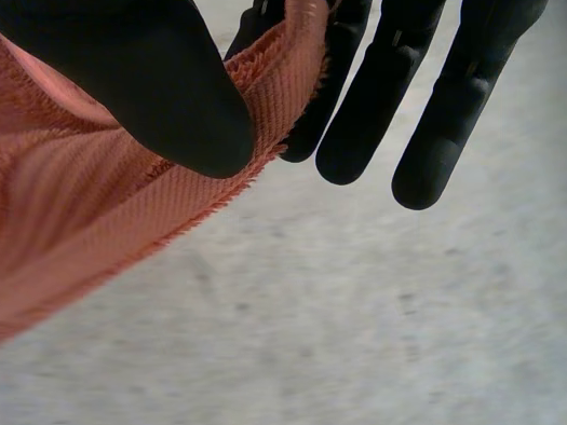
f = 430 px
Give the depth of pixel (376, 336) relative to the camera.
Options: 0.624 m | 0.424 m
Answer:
0.624 m
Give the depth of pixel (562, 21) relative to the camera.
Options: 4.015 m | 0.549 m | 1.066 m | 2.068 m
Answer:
1.066 m
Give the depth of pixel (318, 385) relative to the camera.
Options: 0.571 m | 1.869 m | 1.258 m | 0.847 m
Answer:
0.571 m
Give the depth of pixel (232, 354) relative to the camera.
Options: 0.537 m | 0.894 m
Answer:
0.537 m
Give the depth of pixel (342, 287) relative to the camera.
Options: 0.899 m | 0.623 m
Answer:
0.623 m
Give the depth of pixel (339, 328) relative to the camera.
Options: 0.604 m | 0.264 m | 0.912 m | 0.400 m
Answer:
0.604 m
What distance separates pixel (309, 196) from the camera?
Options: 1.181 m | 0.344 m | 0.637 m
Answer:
0.637 m
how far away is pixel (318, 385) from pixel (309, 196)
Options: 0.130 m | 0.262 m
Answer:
0.262 m
